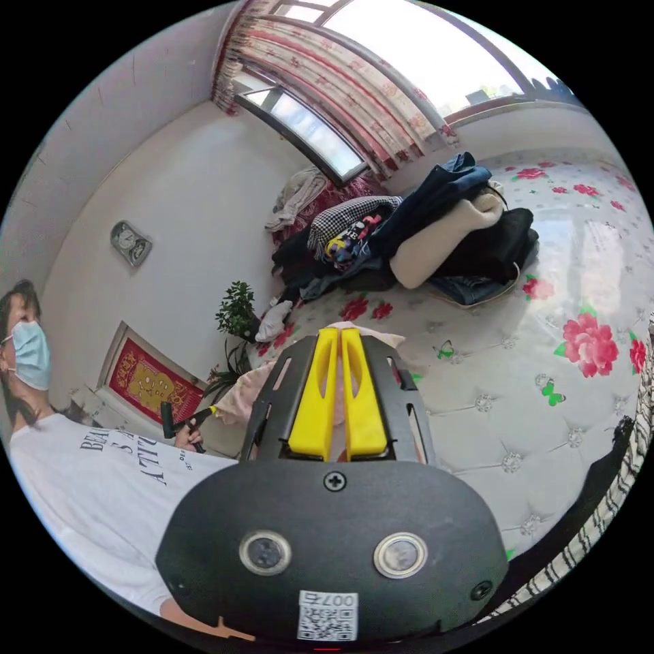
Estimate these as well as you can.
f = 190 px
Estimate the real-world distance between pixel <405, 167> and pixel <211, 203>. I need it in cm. 193.2 cm
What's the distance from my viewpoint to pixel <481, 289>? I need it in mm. 476 mm
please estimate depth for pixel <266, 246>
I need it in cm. 184.9 cm
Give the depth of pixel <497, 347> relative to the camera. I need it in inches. 15.2 in
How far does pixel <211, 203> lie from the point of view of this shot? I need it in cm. 146.3 cm
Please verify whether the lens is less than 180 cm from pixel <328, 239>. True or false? true
